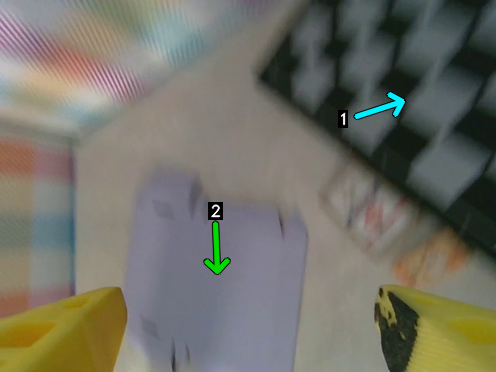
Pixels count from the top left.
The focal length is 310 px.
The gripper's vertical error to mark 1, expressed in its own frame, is 2.1 centimeters up.
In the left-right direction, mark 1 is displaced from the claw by 13.9 centimeters to the right.
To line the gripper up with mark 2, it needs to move 4.2 centimeters to the left.
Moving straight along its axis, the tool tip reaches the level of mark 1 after 20.9 centimeters.
